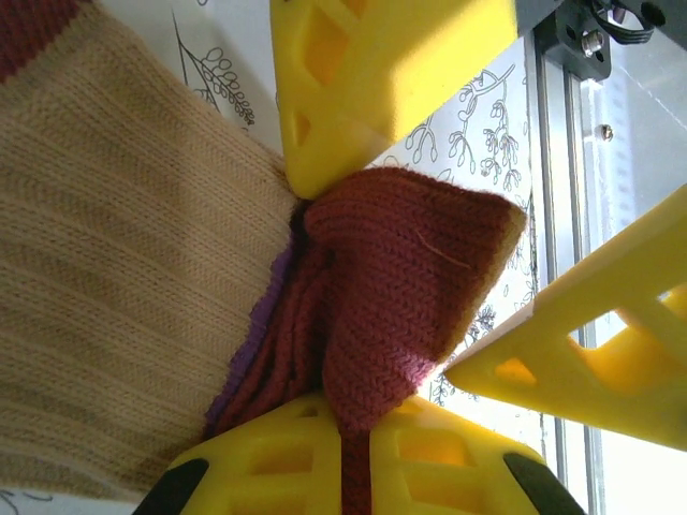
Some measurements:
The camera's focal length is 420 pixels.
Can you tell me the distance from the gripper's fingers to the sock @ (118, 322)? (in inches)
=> 2.1 in.
